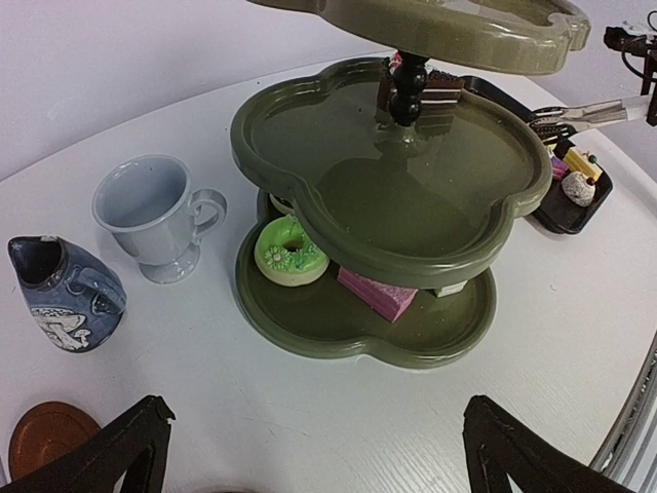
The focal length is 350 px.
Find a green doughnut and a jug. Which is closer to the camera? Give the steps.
Green doughnut: at (291, 261), depth ≈ 29.7 cm
Jug: at (74, 295), depth ≈ 22.8 cm
Depths: 22.8 < 29.7
Closer to the camera: jug
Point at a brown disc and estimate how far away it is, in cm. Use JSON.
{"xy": [53, 428], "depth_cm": 20.6}
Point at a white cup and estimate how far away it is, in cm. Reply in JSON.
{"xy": [147, 204], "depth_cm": 30.0}
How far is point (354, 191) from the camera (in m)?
0.212
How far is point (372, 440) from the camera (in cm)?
23.8
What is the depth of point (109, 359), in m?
0.259
